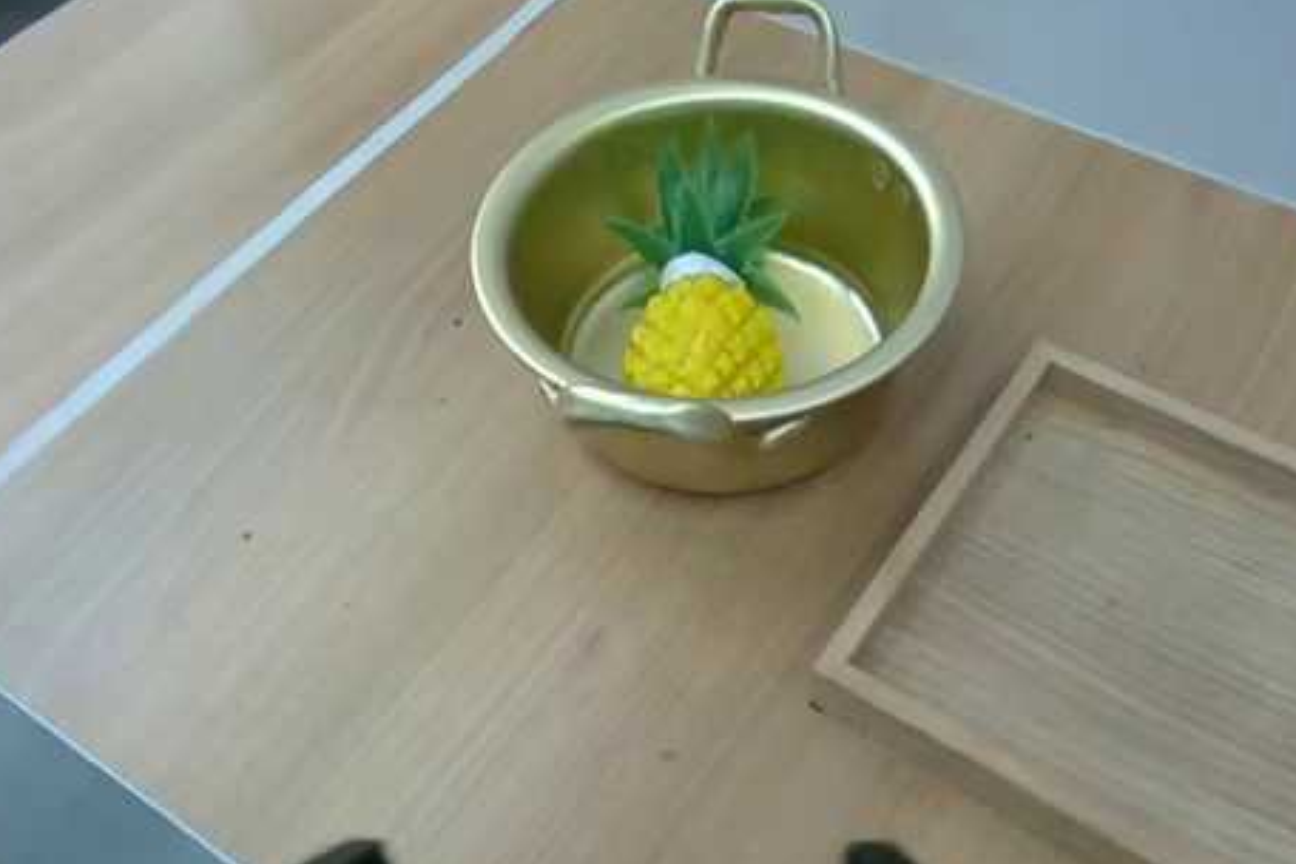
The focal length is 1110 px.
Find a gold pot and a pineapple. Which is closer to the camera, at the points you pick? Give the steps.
Gold pot: at (865, 260), depth ≈ 42.6 cm
Pineapple: at (709, 339), depth ≈ 36.0 cm
Compare the depths: 36.0 < 42.6
Closer: pineapple
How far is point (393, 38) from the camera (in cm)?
54.5
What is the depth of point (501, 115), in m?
0.512
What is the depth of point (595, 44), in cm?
53.8
